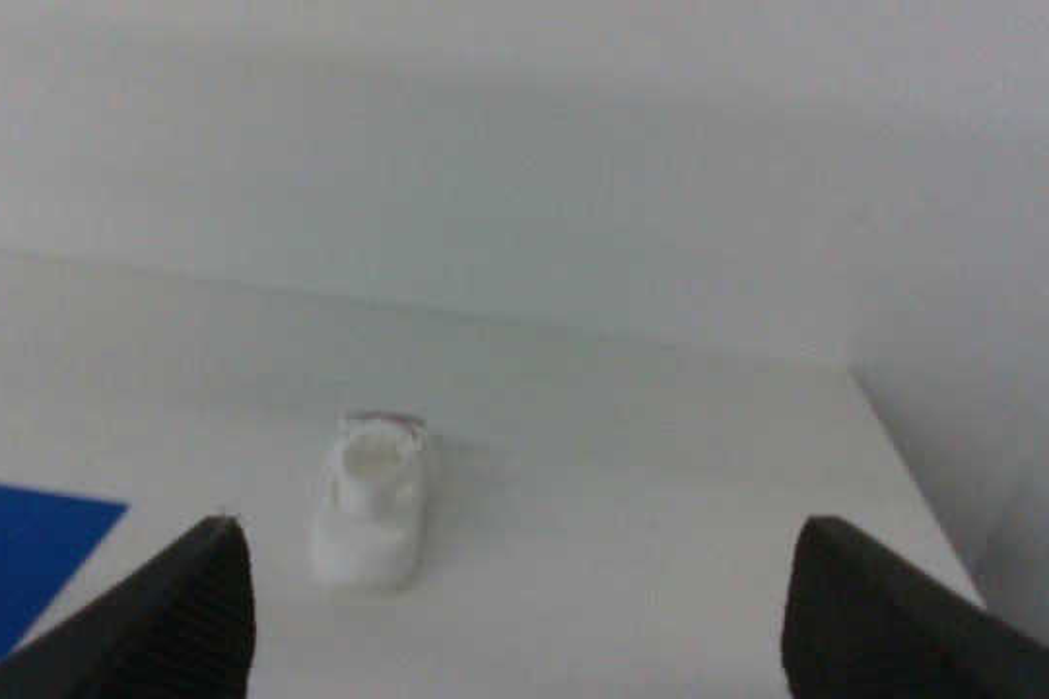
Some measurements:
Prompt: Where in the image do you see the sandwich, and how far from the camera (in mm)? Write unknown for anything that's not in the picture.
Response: unknown

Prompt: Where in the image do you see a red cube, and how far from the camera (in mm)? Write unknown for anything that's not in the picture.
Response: unknown

